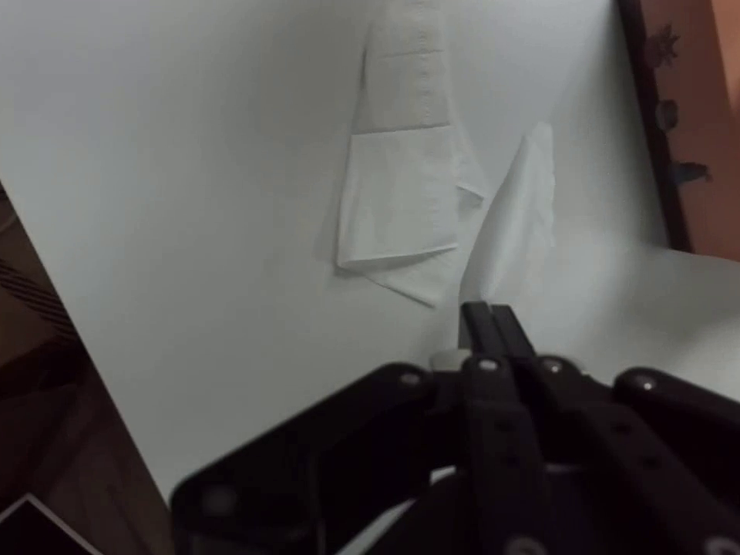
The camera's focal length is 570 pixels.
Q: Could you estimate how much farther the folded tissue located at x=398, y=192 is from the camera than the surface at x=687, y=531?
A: ~41.6 cm
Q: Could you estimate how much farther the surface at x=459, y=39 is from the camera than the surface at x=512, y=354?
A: ~33.9 cm
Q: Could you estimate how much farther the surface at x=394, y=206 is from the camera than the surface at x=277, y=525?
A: ~40.0 cm
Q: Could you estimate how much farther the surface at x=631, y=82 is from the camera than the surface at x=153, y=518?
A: ~39.7 cm
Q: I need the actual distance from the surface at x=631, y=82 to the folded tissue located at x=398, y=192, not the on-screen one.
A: ~21.9 cm
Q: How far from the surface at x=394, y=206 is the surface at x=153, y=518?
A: ~42.2 cm
